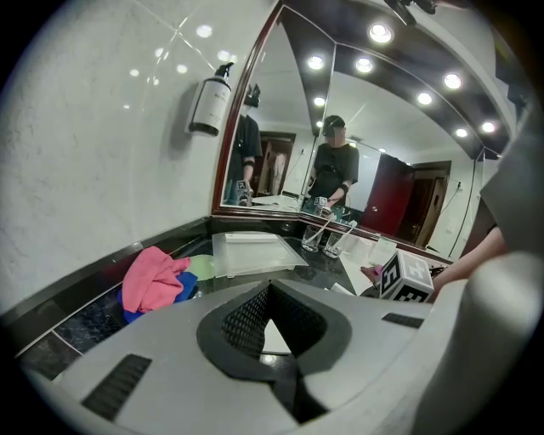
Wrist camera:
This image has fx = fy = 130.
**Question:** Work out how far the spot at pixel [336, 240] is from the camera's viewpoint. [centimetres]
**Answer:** 53.4 centimetres

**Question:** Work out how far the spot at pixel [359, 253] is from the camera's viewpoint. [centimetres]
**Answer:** 50.3 centimetres

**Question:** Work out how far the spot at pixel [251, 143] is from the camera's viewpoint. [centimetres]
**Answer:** 39.0 centimetres

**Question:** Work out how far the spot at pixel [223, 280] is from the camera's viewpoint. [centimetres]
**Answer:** 28.6 centimetres

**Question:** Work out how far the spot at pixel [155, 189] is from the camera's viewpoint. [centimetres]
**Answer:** 19.8 centimetres

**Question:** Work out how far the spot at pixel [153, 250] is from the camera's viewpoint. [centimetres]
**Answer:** 19.9 centimetres

